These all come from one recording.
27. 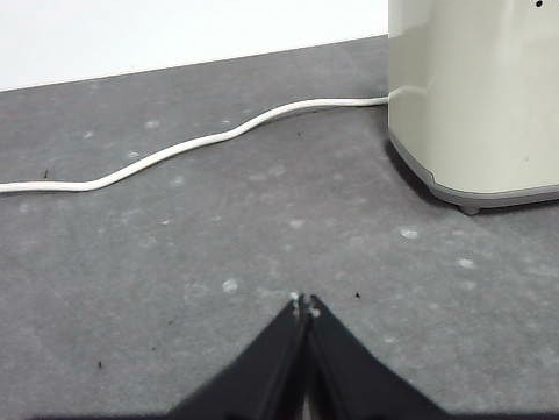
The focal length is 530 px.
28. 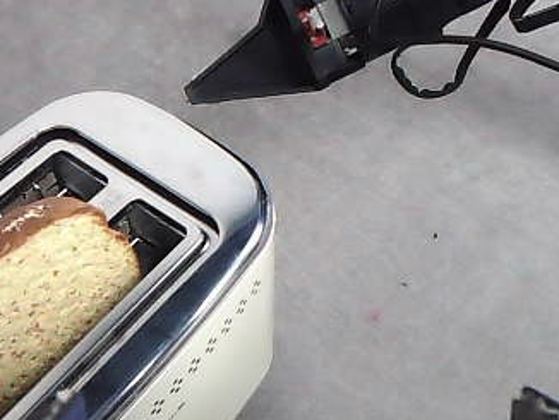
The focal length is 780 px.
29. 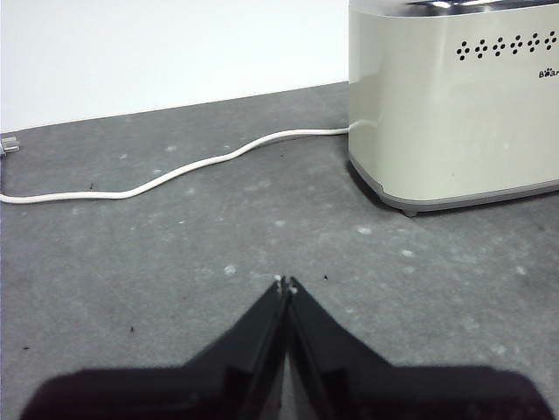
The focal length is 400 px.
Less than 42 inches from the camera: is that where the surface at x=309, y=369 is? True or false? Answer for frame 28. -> true
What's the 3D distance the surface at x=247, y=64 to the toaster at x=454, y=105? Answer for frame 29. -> roughly 19.8 inches
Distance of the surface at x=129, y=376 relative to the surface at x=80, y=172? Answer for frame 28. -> roughly 5.0 inches
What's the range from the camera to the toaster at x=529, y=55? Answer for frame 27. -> roughly 11.4 inches
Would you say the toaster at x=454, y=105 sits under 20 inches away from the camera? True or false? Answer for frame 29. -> true
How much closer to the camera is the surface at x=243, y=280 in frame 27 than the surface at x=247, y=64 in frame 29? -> 15.5 inches
